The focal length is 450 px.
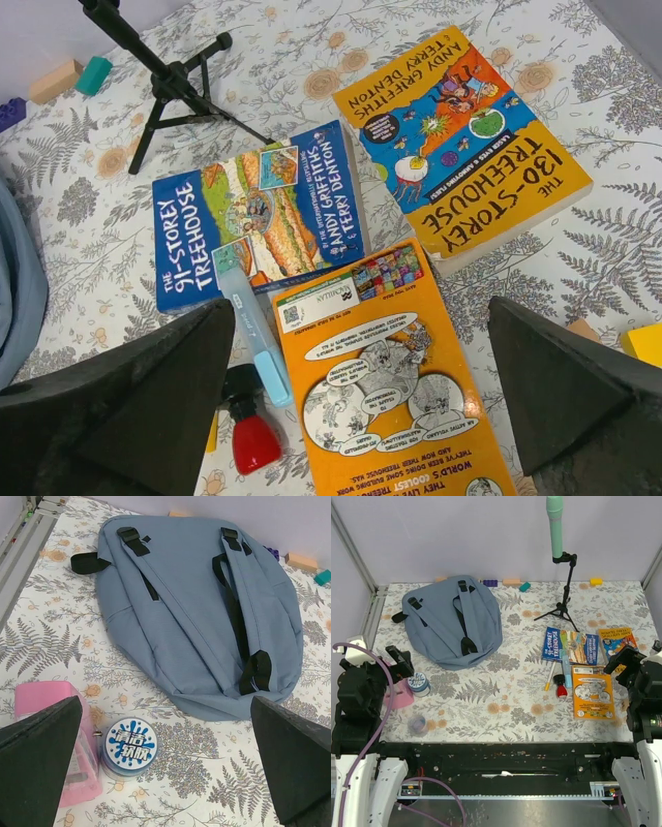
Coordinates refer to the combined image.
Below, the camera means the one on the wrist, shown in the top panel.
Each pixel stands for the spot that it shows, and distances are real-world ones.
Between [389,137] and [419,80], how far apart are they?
0.062 metres

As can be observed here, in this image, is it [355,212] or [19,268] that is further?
[19,268]

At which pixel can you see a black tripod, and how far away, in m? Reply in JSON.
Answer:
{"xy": [173, 77], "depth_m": 0.427}

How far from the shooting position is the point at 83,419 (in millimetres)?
74

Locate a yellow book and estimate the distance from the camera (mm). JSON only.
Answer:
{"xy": [462, 144], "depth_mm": 355}

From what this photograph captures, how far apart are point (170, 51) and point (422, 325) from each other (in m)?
0.468

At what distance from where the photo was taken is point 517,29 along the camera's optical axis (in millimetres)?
398

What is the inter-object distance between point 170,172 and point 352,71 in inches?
8.68

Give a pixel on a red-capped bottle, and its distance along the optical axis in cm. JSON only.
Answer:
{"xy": [253, 434], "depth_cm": 33.1}

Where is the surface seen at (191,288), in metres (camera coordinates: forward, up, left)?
(0.400, -0.036, 0.121)

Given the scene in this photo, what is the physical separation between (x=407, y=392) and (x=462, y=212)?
5.47 inches

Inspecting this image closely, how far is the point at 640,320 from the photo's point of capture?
0.945 feet

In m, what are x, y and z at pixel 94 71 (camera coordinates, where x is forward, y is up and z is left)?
(0.583, 0.223, 0.297)

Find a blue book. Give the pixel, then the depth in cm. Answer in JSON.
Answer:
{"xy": [251, 212], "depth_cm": 40.3}

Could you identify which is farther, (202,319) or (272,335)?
(272,335)

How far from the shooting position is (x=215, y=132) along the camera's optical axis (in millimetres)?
489

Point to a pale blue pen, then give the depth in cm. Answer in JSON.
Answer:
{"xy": [253, 331], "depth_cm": 36.0}

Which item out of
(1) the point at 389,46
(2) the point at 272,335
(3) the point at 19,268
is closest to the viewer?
(2) the point at 272,335

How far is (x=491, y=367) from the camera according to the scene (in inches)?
12.32

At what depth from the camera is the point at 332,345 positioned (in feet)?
1.110

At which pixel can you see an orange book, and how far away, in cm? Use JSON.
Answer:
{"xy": [384, 383], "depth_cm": 31.4}

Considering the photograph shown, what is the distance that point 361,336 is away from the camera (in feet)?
1.088

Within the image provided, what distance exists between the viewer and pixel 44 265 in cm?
51.4
